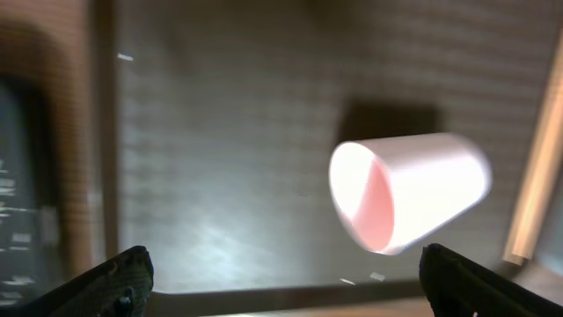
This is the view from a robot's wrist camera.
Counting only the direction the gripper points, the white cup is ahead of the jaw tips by 79 mm.
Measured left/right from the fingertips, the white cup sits 76 mm to the right.
